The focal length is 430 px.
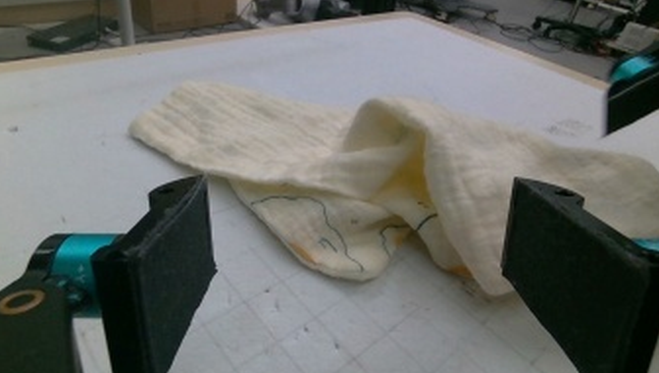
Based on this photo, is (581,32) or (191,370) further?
(581,32)

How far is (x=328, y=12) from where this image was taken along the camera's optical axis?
2387 millimetres

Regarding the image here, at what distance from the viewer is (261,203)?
233 millimetres

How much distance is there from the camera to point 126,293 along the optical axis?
65mm

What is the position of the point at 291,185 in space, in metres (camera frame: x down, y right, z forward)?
(-0.001, -0.022, 0.238)

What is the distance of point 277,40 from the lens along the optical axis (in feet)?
1.507

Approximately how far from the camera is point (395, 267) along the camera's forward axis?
0.697ft

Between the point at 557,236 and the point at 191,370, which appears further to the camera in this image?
the point at 191,370

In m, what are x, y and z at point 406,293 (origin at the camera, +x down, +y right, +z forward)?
(0.050, 0.036, 0.201)

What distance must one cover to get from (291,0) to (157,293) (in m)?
2.567

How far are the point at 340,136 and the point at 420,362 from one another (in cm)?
17.4

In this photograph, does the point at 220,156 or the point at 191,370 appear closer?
the point at 191,370

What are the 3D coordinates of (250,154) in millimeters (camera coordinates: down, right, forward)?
(-21, -52, 276)

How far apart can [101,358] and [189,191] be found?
105 millimetres

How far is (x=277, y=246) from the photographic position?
21.4cm

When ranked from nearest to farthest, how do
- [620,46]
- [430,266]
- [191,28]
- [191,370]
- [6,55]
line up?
1. [191,370]
2. [430,266]
3. [6,55]
4. [191,28]
5. [620,46]

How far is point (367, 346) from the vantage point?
6.91 inches

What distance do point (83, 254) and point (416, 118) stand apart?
0.531 ft

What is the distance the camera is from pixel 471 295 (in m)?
0.206

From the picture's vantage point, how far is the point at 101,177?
237 millimetres

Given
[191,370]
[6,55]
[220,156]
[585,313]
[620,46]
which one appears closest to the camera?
[585,313]

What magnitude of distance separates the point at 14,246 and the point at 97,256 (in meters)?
0.165

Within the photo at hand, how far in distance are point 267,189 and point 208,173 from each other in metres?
0.041
